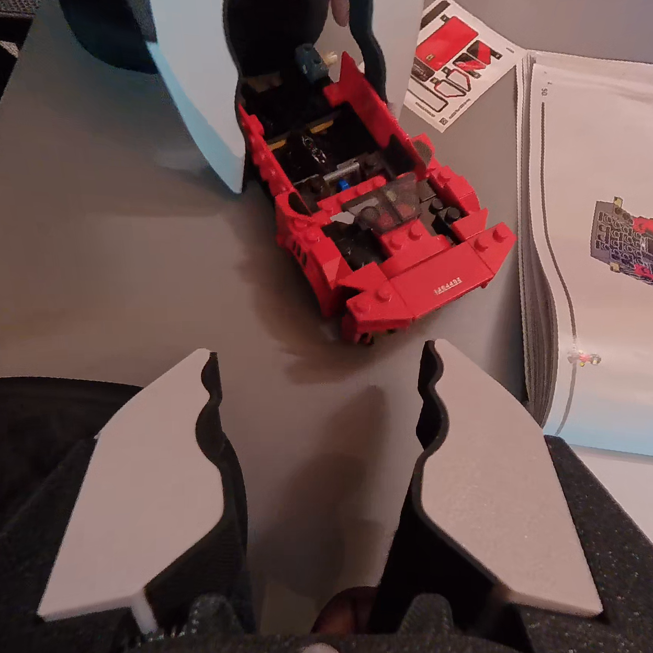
Which is farther out, pixel column 595, row 528 or pixel column 578, row 225?
Answer:
I think pixel column 578, row 225.
How far is pixel column 577, row 477 located from pixel column 302, row 226? (in cm)
Answer:
About 11.3cm.
Give me the direct distance from pixel column 364, row 340 to pixel column 468, row 484. (in cm)
Answer:
Roughly 9.2cm.
Pixel column 229, row 18 is less than 30cm from camera, true? Write 1 for yes and 0 for no.
Answer:
1
How much more remote from the camera is pixel column 364, row 340 than pixel column 577, row 477? (in cm)
Answer:
Depth difference is 8.7cm.
Of the two, pixel column 302, row 226 and pixel column 468, row 484, which one is farther back?
Answer:
Pixel column 302, row 226 is more distant.
distance pixel column 229, row 18 and pixel column 578, row 225
(in cm)
Answer:
About 17.7cm.
